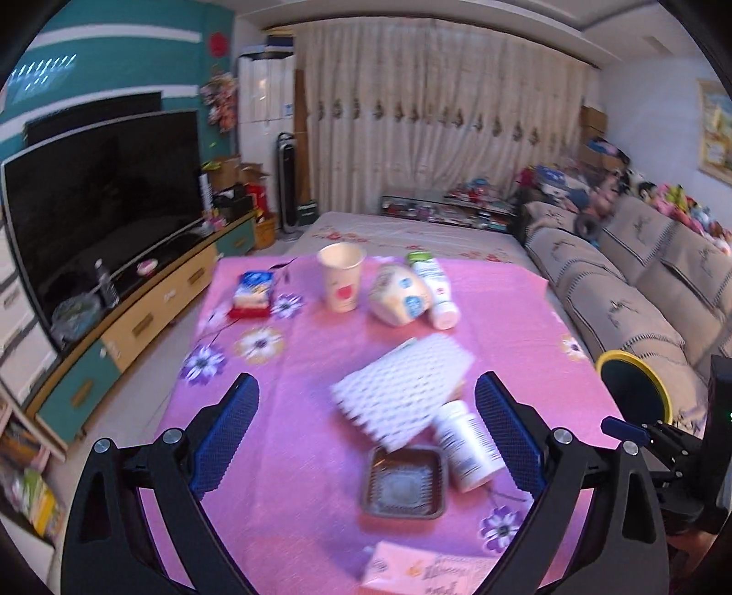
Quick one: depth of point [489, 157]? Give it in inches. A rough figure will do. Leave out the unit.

94

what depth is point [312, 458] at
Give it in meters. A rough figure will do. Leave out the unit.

0.24

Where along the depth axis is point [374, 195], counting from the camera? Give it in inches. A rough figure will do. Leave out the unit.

112

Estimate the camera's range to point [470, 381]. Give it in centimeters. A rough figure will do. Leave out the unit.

33

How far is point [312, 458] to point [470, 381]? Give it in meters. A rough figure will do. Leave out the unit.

0.21

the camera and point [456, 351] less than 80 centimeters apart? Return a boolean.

true

